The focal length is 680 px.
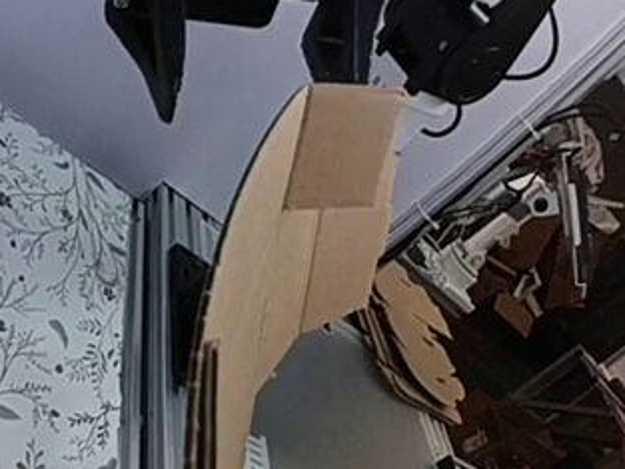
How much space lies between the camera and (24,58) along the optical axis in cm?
69.2

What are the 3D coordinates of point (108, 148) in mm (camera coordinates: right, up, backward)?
(-245, 102, -788)

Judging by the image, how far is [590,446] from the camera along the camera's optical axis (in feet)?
11.042

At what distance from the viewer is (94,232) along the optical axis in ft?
2.135

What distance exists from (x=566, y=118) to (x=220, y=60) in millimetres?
464

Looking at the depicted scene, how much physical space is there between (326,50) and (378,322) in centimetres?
82.3

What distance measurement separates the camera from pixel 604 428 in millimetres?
3302

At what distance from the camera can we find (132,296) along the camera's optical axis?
0.633 metres

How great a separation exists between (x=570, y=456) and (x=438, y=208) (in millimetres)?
3050

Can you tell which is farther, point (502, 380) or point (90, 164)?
point (502, 380)

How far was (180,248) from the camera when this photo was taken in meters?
0.745

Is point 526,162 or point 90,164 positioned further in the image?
point 526,162

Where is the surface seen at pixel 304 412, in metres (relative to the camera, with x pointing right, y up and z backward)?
(-0.005, -0.198, -0.747)

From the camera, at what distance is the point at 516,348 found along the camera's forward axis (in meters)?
4.664

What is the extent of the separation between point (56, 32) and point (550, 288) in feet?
15.067

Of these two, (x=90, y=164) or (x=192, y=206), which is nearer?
(x=90, y=164)

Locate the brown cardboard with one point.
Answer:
(294, 228)

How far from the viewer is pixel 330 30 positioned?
26.6 centimetres
